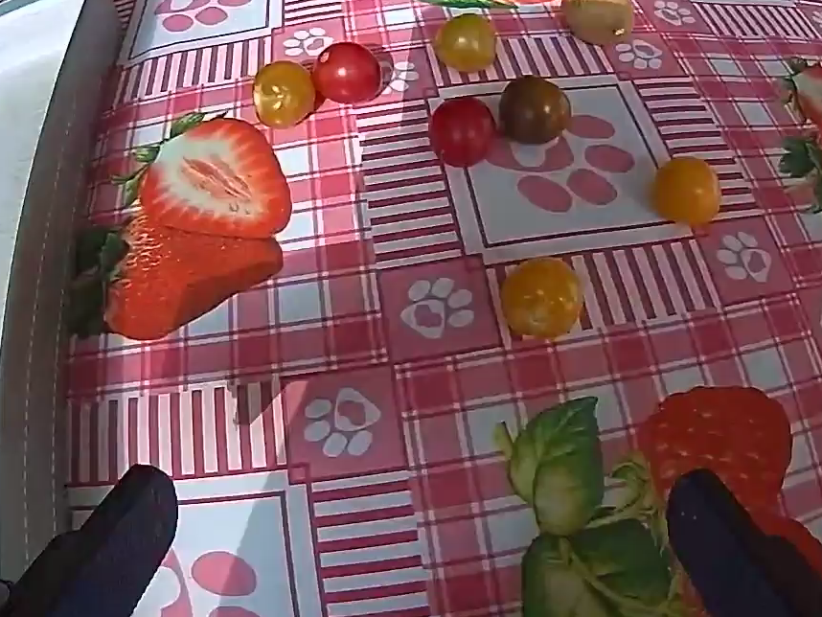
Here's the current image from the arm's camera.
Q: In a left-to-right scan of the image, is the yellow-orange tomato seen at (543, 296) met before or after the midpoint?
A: after
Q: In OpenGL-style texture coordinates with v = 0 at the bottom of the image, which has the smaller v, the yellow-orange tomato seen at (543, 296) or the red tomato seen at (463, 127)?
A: the yellow-orange tomato
